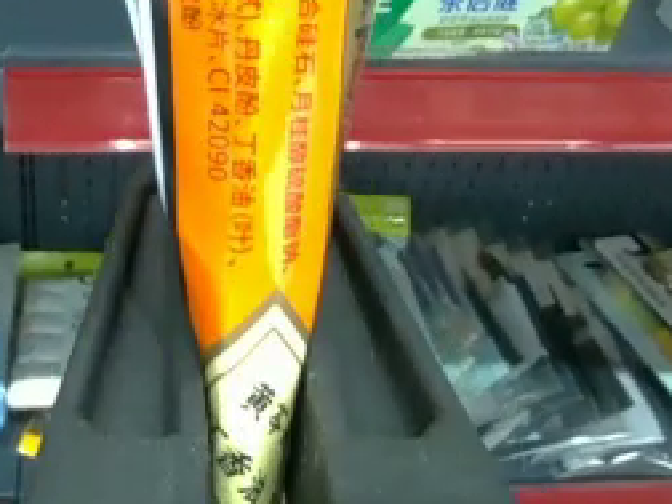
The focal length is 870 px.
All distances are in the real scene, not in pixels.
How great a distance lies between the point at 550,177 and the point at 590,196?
0.184 ft

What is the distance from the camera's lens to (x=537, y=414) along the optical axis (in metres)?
0.803

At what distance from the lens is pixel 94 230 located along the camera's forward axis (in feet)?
2.897

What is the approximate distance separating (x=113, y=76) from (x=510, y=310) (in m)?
0.552

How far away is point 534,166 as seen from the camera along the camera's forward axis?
0.960 meters

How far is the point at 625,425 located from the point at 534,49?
0.457 m

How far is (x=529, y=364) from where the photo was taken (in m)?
0.825

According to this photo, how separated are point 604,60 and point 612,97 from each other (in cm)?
1.9

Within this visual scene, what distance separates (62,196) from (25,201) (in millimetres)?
38

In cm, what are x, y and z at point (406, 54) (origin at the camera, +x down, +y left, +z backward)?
(-9.7, -3.2, -45.2)

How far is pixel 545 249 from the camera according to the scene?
3.214 ft

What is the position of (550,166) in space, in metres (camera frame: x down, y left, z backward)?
(-0.086, -0.208, -0.962)

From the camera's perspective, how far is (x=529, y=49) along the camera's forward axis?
0.474 metres

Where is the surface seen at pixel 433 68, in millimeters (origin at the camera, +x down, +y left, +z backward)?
(-90, -44, -452)

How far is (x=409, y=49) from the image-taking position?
451 mm

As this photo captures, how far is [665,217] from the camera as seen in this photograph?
41.15 inches

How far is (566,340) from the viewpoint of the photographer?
2.847 feet

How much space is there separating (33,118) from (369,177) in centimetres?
54.3
